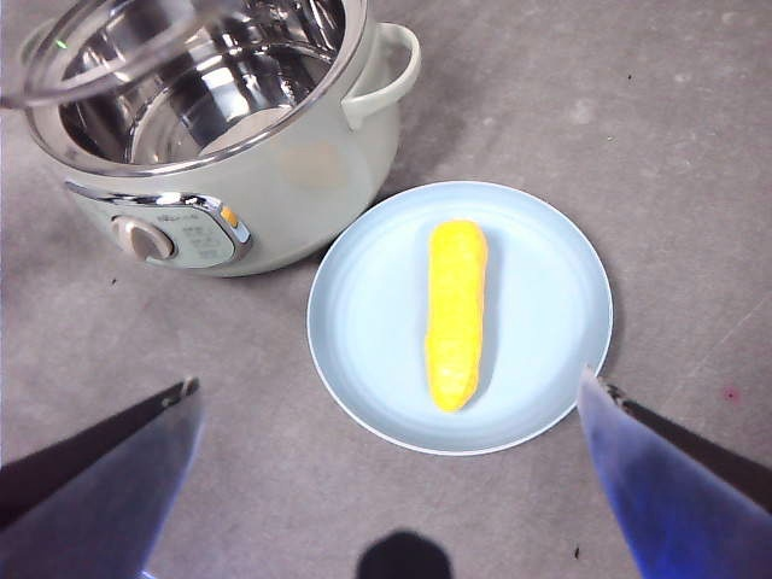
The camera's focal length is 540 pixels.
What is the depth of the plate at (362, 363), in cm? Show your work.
Real span ≈ 20.1 cm
Edge pixels: (306, 318), (613, 318)
Span in pixels = 613 − 306 = 307 px
Depth = focal length × real span ÷ span in pixels = 540 × 20.1 ÷ 307 = 35.4 cm
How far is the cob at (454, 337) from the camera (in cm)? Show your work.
Real span ≈ 12.8 cm
Edge pixels: (452, 412), (459, 220)
Span in pixels = √((459 − 452)² + (412 − 220)²) = 192 px
Depth = focal length × real span ÷ span in pixels = 540 × 12.8 ÷ 192 = 36.0 cm
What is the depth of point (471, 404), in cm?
34.6
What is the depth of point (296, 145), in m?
0.322
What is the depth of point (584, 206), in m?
0.408
